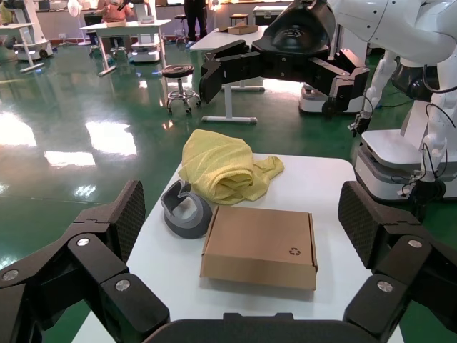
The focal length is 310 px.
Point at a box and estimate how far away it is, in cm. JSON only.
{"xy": [260, 248], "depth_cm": 66.1}
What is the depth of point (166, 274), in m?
0.67
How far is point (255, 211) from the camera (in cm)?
75.6
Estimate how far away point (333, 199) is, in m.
0.91
